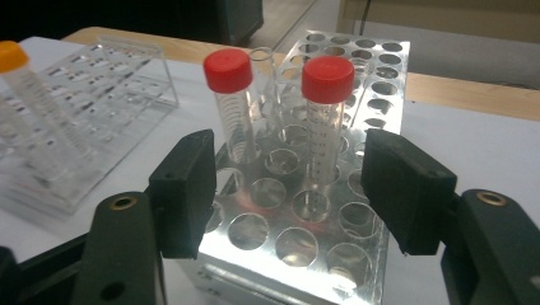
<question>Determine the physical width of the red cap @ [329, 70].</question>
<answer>About 2.0 centimeters</answer>
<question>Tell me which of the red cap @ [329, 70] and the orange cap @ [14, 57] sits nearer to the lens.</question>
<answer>The red cap</answer>
